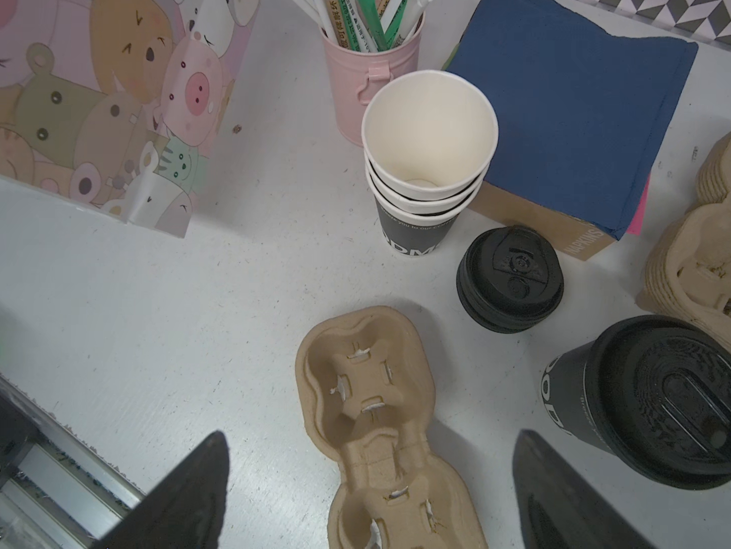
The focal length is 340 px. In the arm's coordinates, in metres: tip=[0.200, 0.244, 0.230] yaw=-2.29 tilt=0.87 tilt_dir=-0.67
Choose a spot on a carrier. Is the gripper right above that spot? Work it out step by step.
Carrier: pixel (368, 405)
Where the gripper would land: (367, 425)
Error right in the picture ~ 0.001 m
Error up in the picture ~ 0.014 m
Picture right, in the arm's axes = (cos(yaw), sin(yaw)) = (cos(-2.29), sin(-2.29)) = (-0.659, -0.752)
Picture up, in the arm's axes = (-sin(yaw), cos(yaw)) = (0.752, -0.659)
Move = error right * picture right + error up * picture up = 0.001 * (-0.659, -0.752) + 0.014 * (0.752, -0.659) = (0.010, -0.010) m
Target = tip + move = (0.200, 0.244) + (0.010, -0.010) = (0.210, 0.234) m
Length of the move = sqrt(0.010**2 + (-0.010)**2) = 0.014 m
Lined up (within 0.02 m)? 0.014 < 0.02, so yes
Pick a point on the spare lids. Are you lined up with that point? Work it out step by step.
Spare lids: pixel (508, 280)
Where the gripper would land: (367, 425)
Error right in the picture ~ 0.120 m
Error up in the picture ~ 0.105 m
Picture right, in the arm's axes = (cos(yaw), sin(yaw)) = (cos(-2.29), sin(-2.29)) = (-0.659, -0.752)
Picture up, in the arm's axes = (-sin(yaw), cos(yaw)) = (0.752, -0.659)
Move = error right * picture right + error up * picture up = 0.120 * (-0.659, -0.752) + 0.105 * (0.752, -0.659) = (0.000, -0.159) m
Target = tip + move = (0.200, 0.244) + (0.000, -0.159) = (0.200, 0.085) m
Length of the move = sqrt(0.000**2 + (-0.159)**2) = 0.159 m
Lined up (within 0.02 m)? 0.159 >= 0.02, so no
